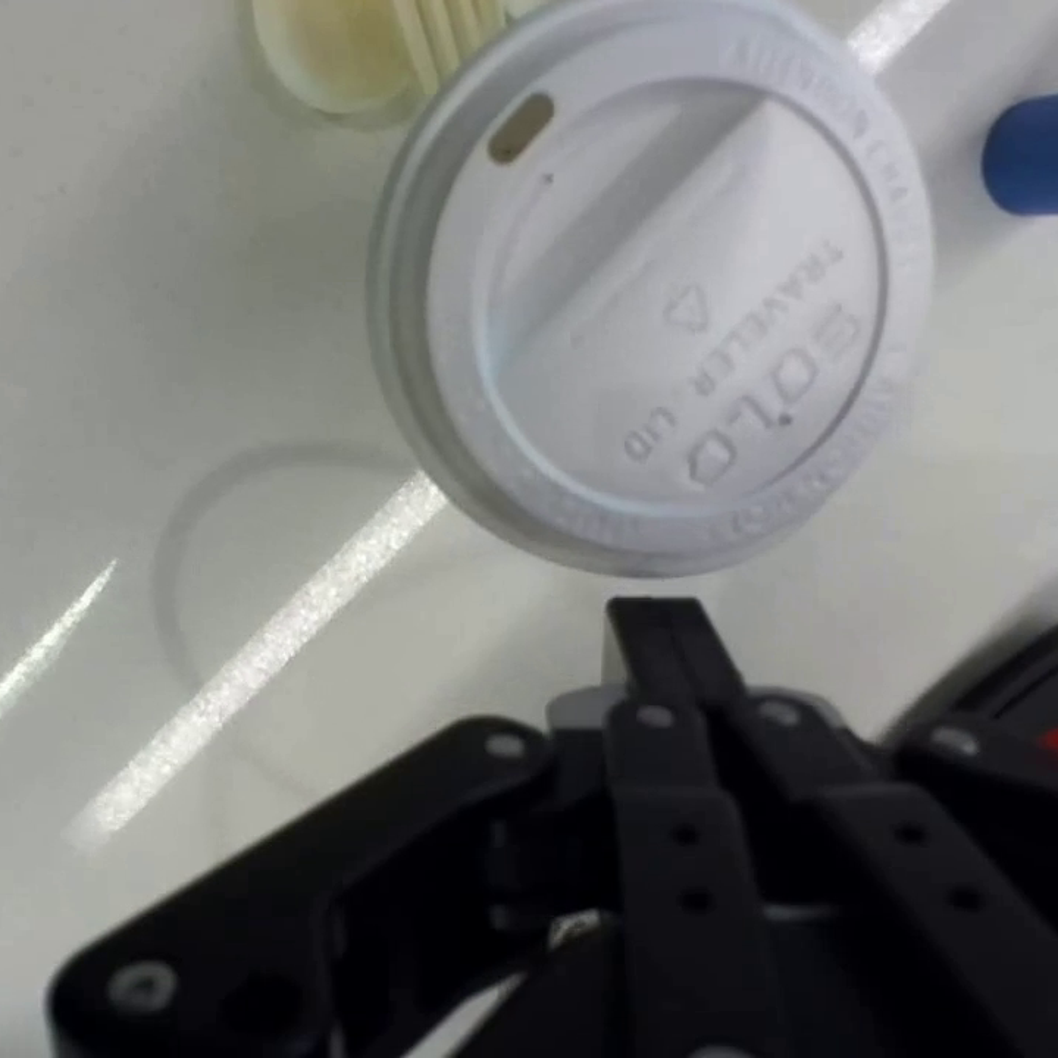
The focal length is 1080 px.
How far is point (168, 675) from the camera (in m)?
0.29
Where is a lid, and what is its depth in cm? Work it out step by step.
Position in the image: (653, 254)
Opposite edges: (371, 287), (929, 287)
Span in the image = 929 - 371 = 558 px
Physical span ~ 8.0 cm
Distance = focal length * physical span / span in the image = 1080 * 8.0 / 558 = 15.5 cm
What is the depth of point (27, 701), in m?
0.29
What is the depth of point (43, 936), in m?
0.31
